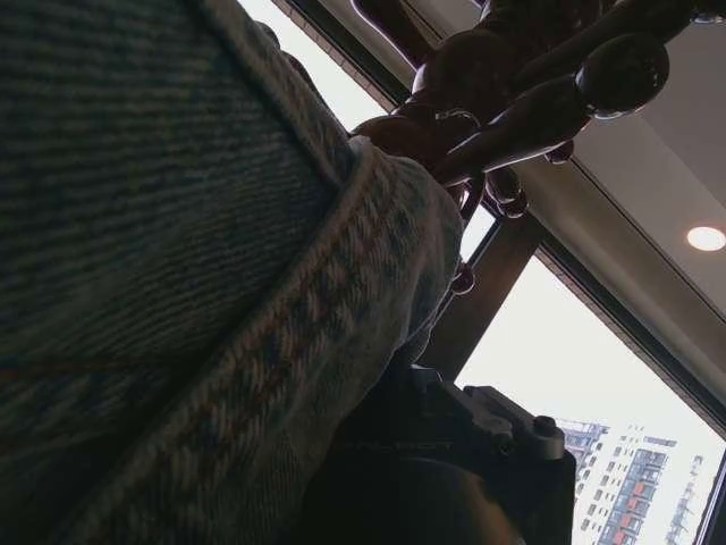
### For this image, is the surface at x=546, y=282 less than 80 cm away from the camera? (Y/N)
N

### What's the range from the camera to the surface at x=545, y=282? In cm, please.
approx. 163 cm

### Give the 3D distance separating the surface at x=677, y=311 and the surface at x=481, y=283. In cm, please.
approx. 76 cm

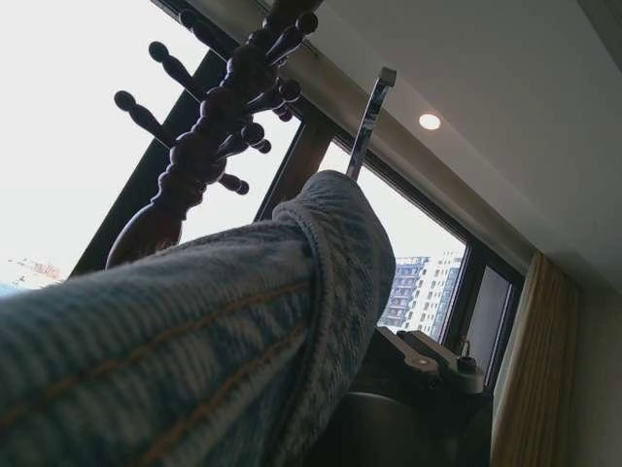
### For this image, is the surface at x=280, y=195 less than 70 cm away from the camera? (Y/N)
N

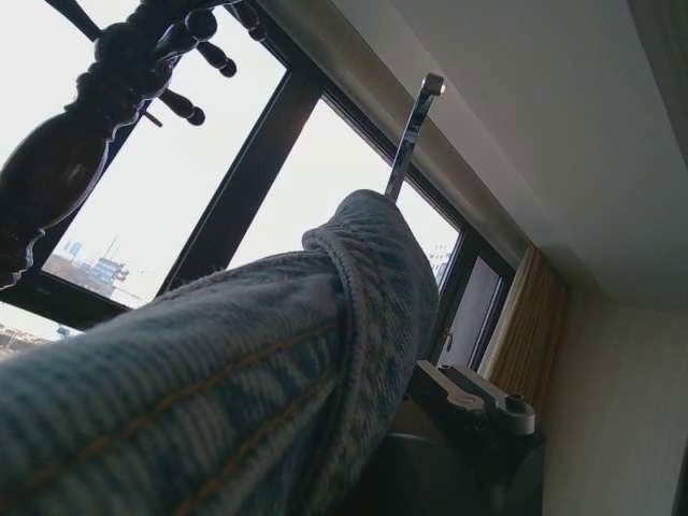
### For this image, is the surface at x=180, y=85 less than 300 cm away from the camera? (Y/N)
Y

